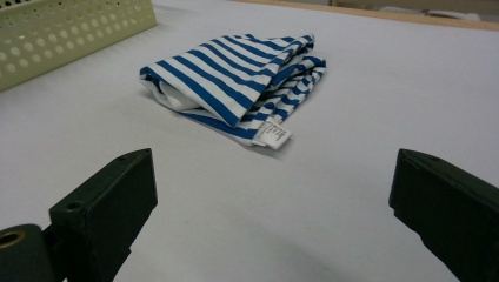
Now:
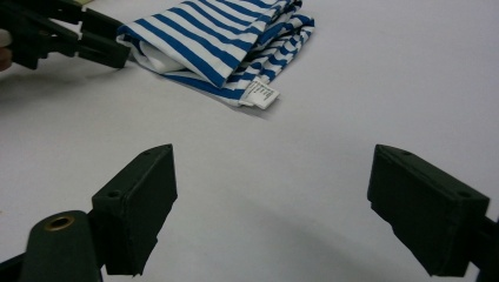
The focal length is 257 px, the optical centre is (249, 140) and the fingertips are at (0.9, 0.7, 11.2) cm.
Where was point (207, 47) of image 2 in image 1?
[223, 88]
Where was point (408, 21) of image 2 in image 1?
[418, 63]
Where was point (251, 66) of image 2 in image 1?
[264, 106]
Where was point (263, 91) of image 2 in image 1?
[275, 131]
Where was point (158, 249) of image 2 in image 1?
out of view
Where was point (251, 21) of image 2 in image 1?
[264, 63]
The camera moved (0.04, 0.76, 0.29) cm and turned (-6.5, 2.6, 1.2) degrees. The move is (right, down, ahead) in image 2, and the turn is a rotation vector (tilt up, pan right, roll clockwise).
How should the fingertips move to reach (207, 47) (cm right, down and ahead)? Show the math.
Match in image 1: (223, 88)
Lens distortion: small
With the camera's turn undone = (223, 88) rotated by (6.5, -2.6, -1.2) degrees = (209, 57)
Parallax in y = 57 - 47 = 10 px
Pixels from centre = 57 - 140 = -83 px
Depth = (focal length * move down - pixels from centre * move ahead) / parallax = (257 * 0.76 - (-83) * 0.29) / 10 = (195.32 - (-24.07)) / 10 = 219.39 / 10 = 21.9 cm
Right of the camera = (x - centre x) * depth / focal length = (207 - 249) * 21.9 / 257 = -3.6 cm
Down from the camera = (y - centre y) * depth / focal length = (47 - 140) * 21.9 / 257 = -7.9 cm
Offset = (right, down, depth) - fingertips = (-3.6, -7.9, 21.9) - (0.9, 0.7, 11.2) = (-4.5, -8.6, 10.7) cm
Between the fingers? no
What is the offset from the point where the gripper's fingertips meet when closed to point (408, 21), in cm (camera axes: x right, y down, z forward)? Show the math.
Match in image 1: (418, 63)
Lens distortion: small
With the camera's turn undone = (418, 63) rotated by (6.5, -2.6, -1.2) degrees = (406, 29)
Parallax in y = 29 - 21 = 8 px, too small to triangulate
Depth ~ 26.5 cm
Right of the camera ~ 16.7 cm
Down from the camera ~ -12.5 cm
Offset = (right, down, depth) - fingertips = (16.7, -12.5, 26.5) - (0.9, 0.7, 11.2) = (15.8, -13.2, 15.3) cm
Between the fingers? no
